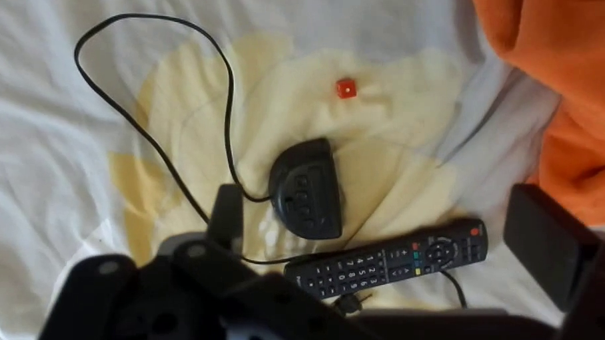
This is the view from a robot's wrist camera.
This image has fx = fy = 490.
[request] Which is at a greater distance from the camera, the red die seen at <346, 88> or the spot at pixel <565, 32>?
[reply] the red die seen at <346, 88>
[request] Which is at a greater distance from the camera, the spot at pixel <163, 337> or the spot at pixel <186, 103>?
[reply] the spot at pixel <186, 103>
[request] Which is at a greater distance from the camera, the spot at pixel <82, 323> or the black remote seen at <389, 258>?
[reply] the black remote seen at <389, 258>
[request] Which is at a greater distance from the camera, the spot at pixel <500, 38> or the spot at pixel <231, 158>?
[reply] the spot at pixel <231, 158>
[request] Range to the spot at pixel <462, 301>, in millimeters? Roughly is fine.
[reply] about 543 millimetres
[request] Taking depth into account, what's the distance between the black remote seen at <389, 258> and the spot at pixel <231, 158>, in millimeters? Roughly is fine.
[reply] about 190 millimetres
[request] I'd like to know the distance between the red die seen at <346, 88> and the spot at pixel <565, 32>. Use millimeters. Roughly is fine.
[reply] about 181 millimetres
